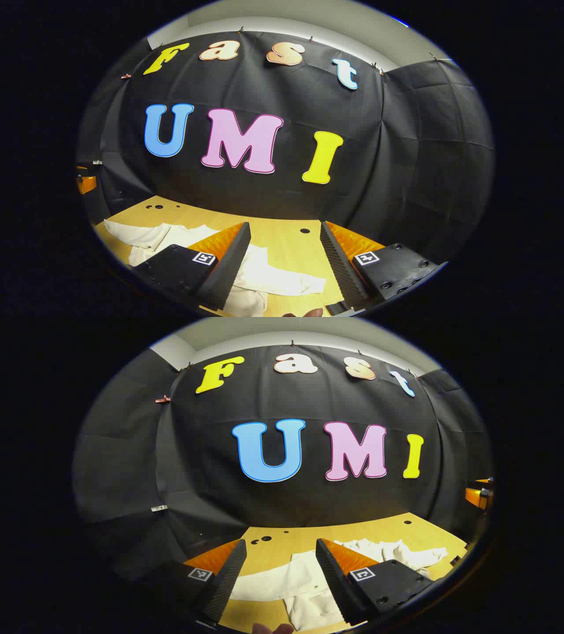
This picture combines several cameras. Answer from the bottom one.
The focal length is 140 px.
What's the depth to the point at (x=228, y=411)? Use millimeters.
About 592 millimeters.
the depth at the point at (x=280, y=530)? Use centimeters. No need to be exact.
74 centimeters.
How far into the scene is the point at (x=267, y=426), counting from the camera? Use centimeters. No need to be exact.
Around 60 centimeters.
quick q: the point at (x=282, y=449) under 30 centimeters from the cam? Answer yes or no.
No
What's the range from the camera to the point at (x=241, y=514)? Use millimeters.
Somewhere near 746 millimeters.
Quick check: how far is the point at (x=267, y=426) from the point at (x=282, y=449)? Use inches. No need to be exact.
That's roughly 5 inches.
